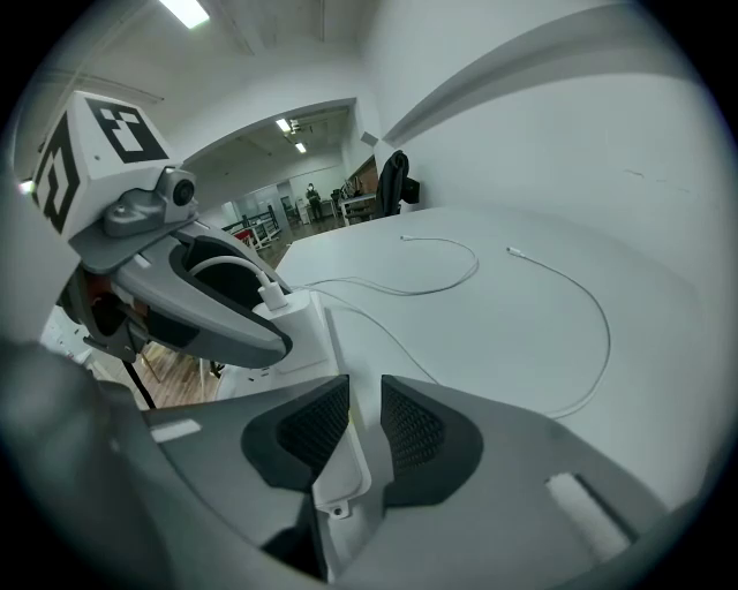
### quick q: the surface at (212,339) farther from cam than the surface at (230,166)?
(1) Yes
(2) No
2

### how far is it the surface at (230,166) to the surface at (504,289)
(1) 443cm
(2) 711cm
2

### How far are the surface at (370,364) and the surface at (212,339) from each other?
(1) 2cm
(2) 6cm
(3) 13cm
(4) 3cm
3

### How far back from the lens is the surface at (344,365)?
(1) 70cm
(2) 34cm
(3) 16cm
3

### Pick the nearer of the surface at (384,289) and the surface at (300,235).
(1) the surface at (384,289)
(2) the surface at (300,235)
1

